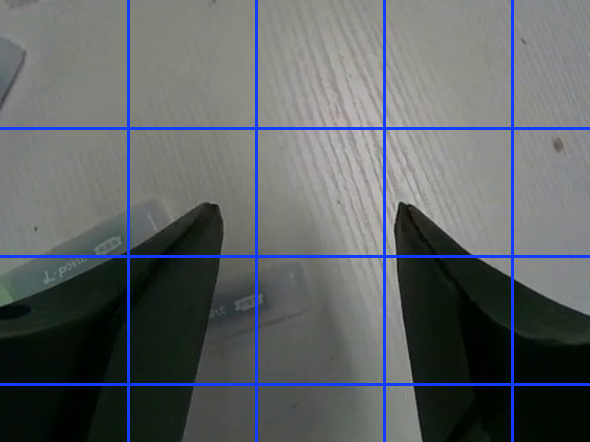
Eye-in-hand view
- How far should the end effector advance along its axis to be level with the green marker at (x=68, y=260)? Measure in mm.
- 39 mm
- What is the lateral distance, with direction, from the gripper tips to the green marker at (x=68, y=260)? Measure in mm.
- Left by 117 mm
